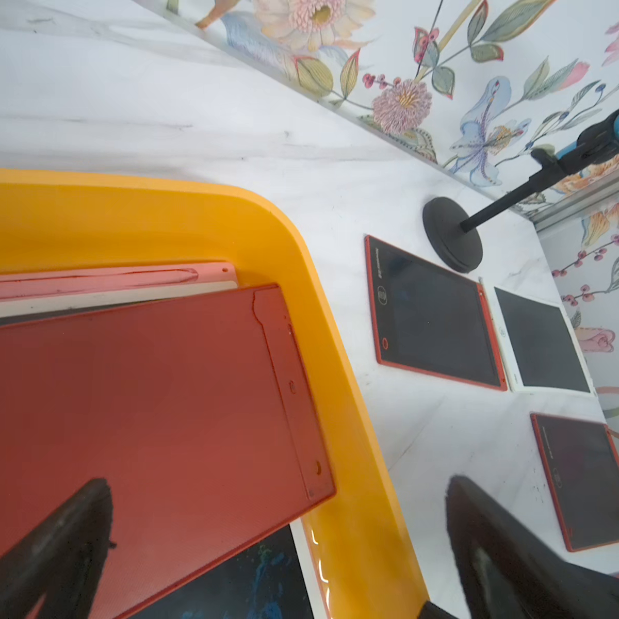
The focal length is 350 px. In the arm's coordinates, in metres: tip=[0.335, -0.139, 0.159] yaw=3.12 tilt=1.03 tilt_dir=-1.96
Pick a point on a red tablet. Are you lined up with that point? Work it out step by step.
Red tablet: at (157, 396)
Where the gripper would land, going straight down: (171, 492)
Error right in the picture: about -0.015 m
Error up in the picture: about 0.046 m
Picture right, in the arm's axes = (cos(yaw), sin(yaw)) = (cos(3.12), sin(3.12)) = (-1.000, 0.022)
Picture up, in the arm's axes = (-sin(yaw), cos(yaw)) = (-0.022, -1.000)
Move = error right * picture right + error up * picture up = -0.015 * (-1.000, 0.022) + 0.046 * (-0.022, -1.000) = (0.014, -0.046) m
New position = tip + move = (0.335, -0.139) + (0.014, -0.046) = (0.349, -0.185) m
Distance to move = sqrt(0.014^2 + (-0.046)^2) = 0.048 m
Lined up (within 0.02 m)? 0.048 >= 0.02, so no
